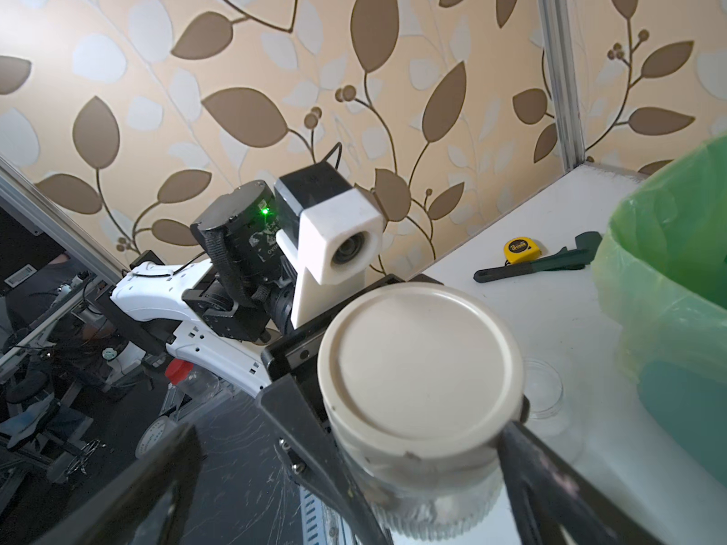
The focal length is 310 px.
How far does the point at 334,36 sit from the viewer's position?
0.564 m

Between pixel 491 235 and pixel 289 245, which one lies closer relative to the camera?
pixel 289 245

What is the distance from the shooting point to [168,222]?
2.086 ft

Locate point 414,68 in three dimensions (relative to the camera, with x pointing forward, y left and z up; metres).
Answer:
(0.624, -0.102, 0.389)

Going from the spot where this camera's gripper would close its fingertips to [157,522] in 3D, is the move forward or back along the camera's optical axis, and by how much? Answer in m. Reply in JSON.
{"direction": "back", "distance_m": 0.018}

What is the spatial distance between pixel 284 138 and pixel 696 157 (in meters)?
0.588

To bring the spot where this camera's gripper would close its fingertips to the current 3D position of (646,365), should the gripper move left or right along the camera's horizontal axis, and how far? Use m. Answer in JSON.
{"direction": "right", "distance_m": 0.205}

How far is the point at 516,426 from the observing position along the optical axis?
9.3 cm

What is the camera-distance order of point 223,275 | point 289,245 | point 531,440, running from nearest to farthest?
1. point 531,440
2. point 289,245
3. point 223,275

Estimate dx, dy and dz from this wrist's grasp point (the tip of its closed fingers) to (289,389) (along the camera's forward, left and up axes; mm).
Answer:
(62, 33, -8)

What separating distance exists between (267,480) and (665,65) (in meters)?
0.969

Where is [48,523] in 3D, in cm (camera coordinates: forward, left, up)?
(213.9, 232.8, -172.8)

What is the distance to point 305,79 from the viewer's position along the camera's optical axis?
58.3cm

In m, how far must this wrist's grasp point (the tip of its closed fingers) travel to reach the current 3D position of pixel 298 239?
0.091

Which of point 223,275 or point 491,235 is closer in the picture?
point 223,275

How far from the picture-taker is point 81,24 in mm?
467

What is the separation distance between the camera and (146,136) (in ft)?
1.830

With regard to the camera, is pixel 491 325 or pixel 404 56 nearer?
pixel 491 325

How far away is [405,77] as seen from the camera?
0.627 m

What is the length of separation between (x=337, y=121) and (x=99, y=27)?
1.394 feet

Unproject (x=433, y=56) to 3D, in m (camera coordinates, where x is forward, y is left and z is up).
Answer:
(0.623, -0.141, 0.410)

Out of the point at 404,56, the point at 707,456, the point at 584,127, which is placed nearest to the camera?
the point at 707,456

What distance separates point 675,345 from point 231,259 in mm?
311

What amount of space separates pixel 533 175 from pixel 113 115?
0.935m

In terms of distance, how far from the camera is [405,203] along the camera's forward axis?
2.465 ft

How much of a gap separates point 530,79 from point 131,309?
0.870 metres

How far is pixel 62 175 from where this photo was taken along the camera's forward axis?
0.552 m
